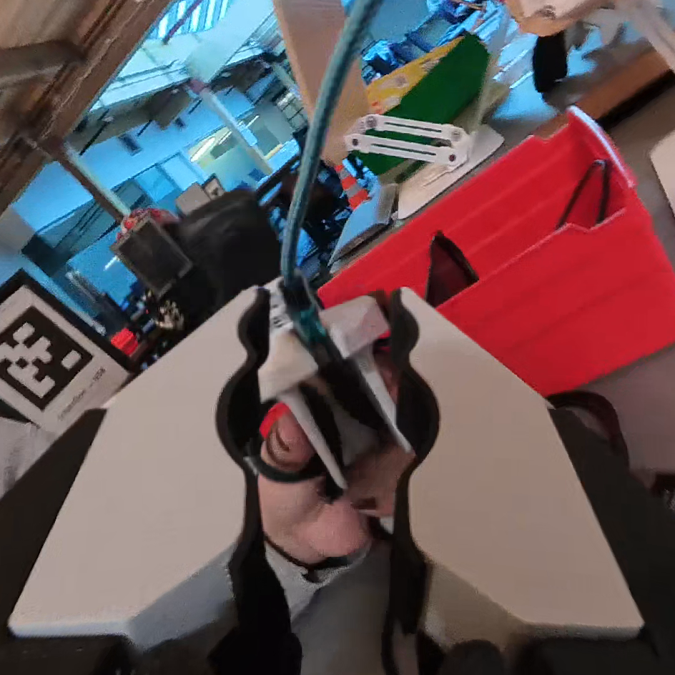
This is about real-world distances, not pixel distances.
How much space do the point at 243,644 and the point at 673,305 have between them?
0.299 meters

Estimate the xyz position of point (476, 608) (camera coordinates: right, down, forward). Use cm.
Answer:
(1.6, 3.1, 6.6)

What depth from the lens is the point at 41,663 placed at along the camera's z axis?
5.9 centimetres

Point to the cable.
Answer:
(362, 3)

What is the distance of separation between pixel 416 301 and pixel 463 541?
0.205 ft

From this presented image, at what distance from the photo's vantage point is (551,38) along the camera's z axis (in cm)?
76.7

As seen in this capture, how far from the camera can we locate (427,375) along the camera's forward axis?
10.3cm

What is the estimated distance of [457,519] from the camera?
0.075m

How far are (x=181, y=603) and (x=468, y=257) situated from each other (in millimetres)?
492

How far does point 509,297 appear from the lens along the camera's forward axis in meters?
0.326

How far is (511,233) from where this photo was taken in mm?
508

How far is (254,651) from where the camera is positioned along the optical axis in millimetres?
313

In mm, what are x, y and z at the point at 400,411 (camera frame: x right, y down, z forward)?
(12, 14, 109)

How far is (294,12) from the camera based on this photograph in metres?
0.683

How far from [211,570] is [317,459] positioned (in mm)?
174
